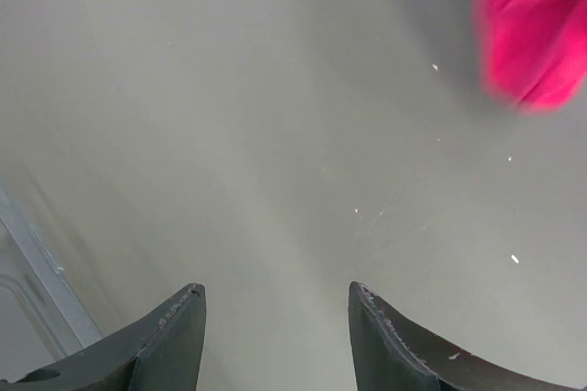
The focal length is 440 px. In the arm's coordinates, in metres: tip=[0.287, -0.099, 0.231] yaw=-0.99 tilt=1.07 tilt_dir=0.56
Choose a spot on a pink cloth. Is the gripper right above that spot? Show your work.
Pink cloth: pixel (549, 21)
Going straight down, the gripper lands at: (270, 314)
Gap right in the image ≈ 0.192 m
Gap up in the image ≈ 0.194 m
Image right, in the arm's axes = (cos(yaw), sin(yaw)) = (cos(-0.99), sin(-0.99)) = (0.549, -0.836)
Image up, in the arm's axes = (-sin(yaw), cos(yaw)) = (0.836, 0.549)
Move = gap right * image right + gap up * image up = 0.192 * (0.549, -0.836) + 0.194 * (0.836, 0.549) = (0.268, -0.054) m
Goal = tip + move = (0.287, -0.099) + (0.268, -0.054) = (0.555, -0.153) m
Length of the move = sqrt(0.268^2 + (-0.054)^2) = 0.273 m
Lined up (within 0.02 m)? 0.273 >= 0.02, so no
